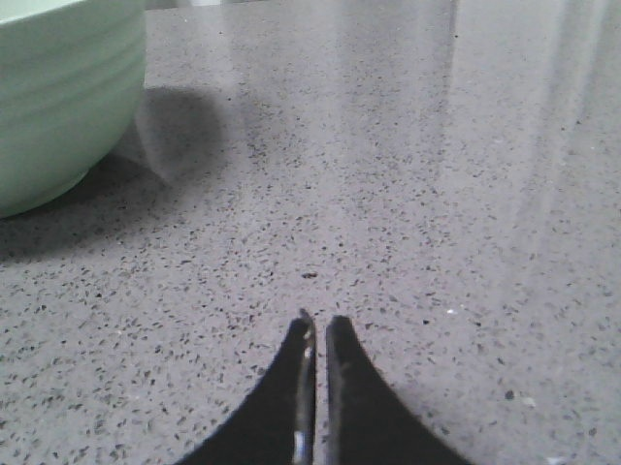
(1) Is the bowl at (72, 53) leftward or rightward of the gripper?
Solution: left
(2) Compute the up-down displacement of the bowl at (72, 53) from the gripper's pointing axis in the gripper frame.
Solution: up 2.6 in
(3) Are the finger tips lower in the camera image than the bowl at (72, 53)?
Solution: yes
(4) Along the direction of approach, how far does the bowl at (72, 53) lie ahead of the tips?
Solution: 4.0 in
